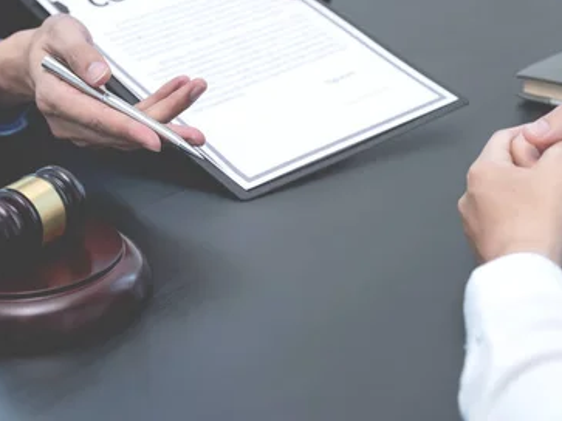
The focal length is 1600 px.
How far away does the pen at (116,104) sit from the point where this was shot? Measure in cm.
About 107.7 centimeters.
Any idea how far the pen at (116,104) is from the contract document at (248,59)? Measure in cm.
About 13.5 centimeters.
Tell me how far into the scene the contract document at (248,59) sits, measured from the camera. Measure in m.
I'd estimate 1.174 meters.
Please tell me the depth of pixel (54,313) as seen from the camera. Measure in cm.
It's roughly 92.3 centimeters from the lens.
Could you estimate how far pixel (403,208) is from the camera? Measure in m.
The camera is 1.049 meters from pixel (403,208).
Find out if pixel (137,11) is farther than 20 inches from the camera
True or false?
true
